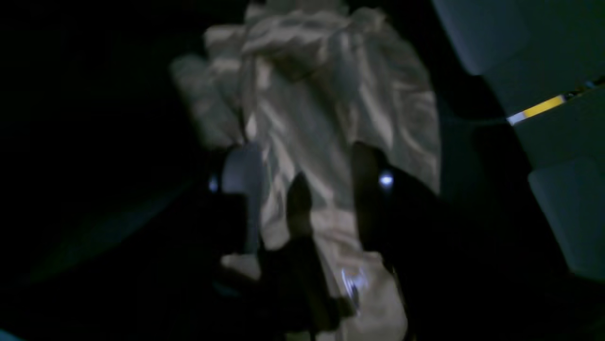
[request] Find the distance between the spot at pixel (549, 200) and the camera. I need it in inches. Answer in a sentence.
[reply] The z-distance from the camera to the spot at pixel (549, 200) is 20.4 in.
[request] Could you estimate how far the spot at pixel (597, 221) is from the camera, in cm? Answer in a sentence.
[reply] Relative to the camera, the spot at pixel (597, 221) sits at a depth of 49.0 cm.
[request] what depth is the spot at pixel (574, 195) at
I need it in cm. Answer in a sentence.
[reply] From where the picture was taken, the spot at pixel (574, 195) is about 49.8 cm away.
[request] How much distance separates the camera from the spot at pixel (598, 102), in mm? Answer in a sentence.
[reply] Along the camera's viewing axis, the spot at pixel (598, 102) is 407 mm out.
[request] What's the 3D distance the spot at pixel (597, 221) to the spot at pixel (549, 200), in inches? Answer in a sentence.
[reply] Measured point to point, the spot at pixel (597, 221) and the spot at pixel (549, 200) are 3.3 in apart.
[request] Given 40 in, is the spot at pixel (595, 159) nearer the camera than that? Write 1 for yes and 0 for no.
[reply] 1
